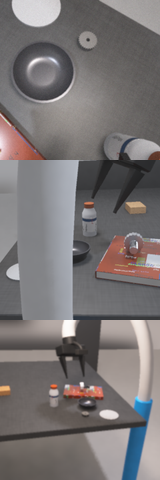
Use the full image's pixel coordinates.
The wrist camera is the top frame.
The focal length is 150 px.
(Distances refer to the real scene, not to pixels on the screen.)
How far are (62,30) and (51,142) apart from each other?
7.40 inches

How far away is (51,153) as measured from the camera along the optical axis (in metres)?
0.223

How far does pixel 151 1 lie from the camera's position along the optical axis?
1323mm

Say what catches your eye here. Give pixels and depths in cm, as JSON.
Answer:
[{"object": "bottle", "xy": [134, 148], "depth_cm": 18.3}, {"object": "gear", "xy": [89, 40], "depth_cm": 26.9}, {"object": "bowl", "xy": [43, 71], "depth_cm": 24.2}, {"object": "coaster", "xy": [36, 12], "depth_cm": 26.0}]

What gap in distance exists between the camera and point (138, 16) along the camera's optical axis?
4.137 ft

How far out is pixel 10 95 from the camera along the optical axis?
224 millimetres

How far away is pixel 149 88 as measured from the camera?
0.949ft

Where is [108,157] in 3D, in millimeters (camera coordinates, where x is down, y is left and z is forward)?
(116, -42, 237)

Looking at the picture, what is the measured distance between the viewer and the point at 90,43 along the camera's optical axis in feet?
0.867

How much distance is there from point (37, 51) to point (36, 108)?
0.091 meters

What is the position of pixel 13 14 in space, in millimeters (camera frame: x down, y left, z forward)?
(-115, 118, 252)

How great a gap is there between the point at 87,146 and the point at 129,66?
0.157 m

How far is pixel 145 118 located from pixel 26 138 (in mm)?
198

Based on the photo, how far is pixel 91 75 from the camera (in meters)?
0.266

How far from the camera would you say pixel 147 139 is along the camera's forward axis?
268mm
